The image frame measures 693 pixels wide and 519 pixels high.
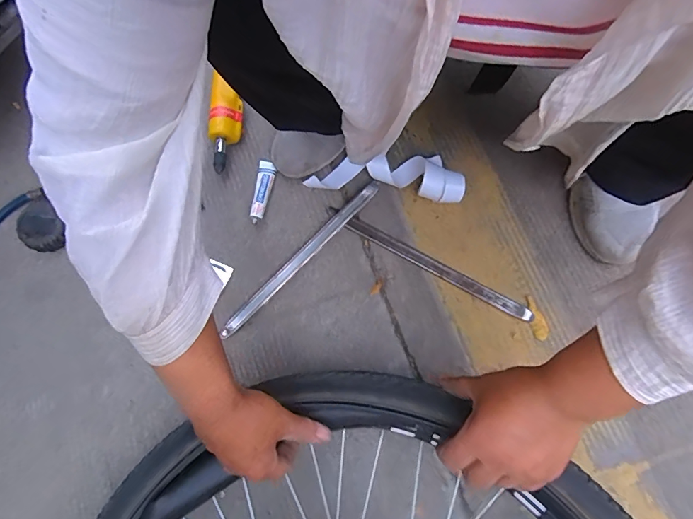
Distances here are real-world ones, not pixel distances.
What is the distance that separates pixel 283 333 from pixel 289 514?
0.210 meters

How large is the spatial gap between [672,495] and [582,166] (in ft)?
1.279

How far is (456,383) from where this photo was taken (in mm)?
425

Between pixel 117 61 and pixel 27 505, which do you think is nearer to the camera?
pixel 117 61

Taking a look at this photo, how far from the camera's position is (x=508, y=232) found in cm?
58.8

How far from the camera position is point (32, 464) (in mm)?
476

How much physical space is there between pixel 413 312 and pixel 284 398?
0.204m

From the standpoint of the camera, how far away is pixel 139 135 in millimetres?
213

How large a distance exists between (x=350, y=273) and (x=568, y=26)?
381mm

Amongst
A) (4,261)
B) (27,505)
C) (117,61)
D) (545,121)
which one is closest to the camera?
(117,61)

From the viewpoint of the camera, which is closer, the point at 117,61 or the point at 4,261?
the point at 117,61

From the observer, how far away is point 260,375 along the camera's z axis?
52.5cm

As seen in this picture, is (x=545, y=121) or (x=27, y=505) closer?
(x=545, y=121)

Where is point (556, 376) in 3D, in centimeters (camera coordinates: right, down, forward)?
(16.1, 9.1, 34.5)

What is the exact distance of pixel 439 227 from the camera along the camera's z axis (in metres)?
0.580

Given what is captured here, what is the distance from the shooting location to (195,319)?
0.282m

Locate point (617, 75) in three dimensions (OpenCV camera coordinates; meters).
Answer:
(0.143, -0.098, 0.239)

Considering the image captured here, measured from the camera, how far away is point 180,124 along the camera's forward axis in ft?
0.741

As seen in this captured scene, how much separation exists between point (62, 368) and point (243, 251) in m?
0.278

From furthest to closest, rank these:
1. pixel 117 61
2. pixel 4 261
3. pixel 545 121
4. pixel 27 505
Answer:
pixel 4 261, pixel 27 505, pixel 545 121, pixel 117 61

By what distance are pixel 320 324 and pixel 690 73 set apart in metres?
0.416

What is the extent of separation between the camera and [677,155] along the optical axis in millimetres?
486

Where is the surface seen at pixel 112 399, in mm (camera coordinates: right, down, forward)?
(-300, 179, 502)
